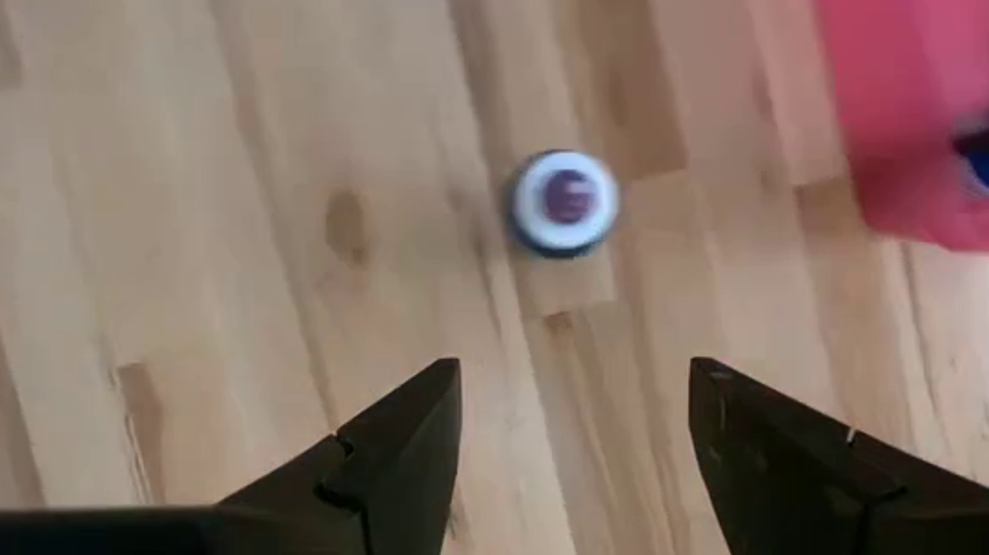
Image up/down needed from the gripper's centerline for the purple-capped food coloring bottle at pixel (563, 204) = up
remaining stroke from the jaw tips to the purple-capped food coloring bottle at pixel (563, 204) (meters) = 0.064
